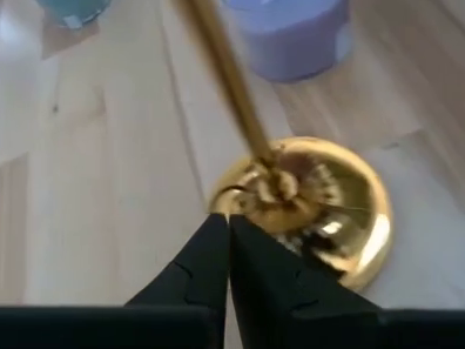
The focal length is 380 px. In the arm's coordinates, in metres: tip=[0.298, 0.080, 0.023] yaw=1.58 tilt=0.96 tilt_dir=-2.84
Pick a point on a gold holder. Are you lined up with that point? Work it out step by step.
Gold holder: pixel (304, 187)
Going straight down, the gripper lands at: (260, 262)
Error right in the image ≈ 0.020 m
Error up in the image ≈ 0.019 m
Image right, in the arm's axes = (cos(yaw), sin(yaw)) = (cos(1.58), sin(1.58)) = (-0.009, 1.000)
Image up, in the arm's axes = (-sin(yaw), cos(yaw)) = (-1.000, -0.009)
Move = error right × image right + error up × image up = 0.020 × (-0.009, 1.000) + 0.019 × (-1.000, -0.009) = (-0.019, 0.020) m
New position = tip + move = (0.298, 0.080) + (-0.019, 0.020) = (0.279, 0.100) m
Distance to move = √((-0.019)² + 0.020²) = 0.028 m
Lined up (within 0.02 m)? 0.028 ≥ 0.02, so no
